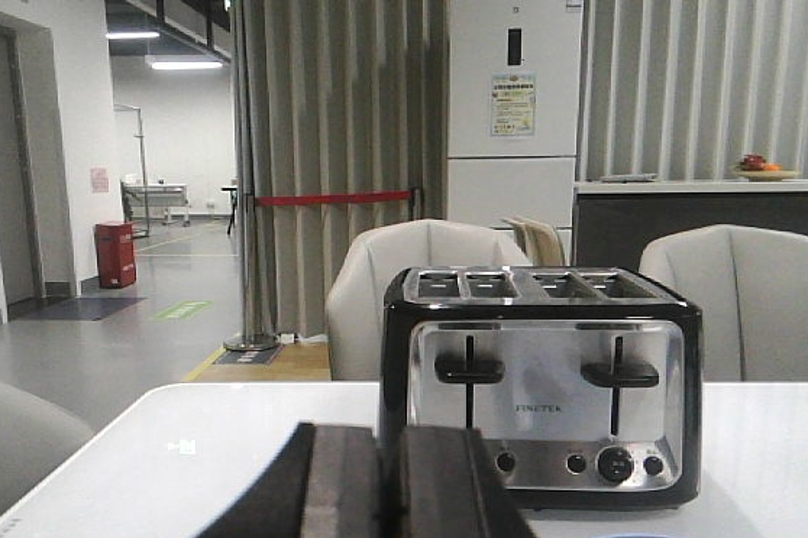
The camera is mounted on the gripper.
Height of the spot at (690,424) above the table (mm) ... 80
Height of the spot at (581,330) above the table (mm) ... 155
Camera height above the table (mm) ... 279
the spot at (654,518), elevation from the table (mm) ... 0
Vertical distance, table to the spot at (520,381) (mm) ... 113
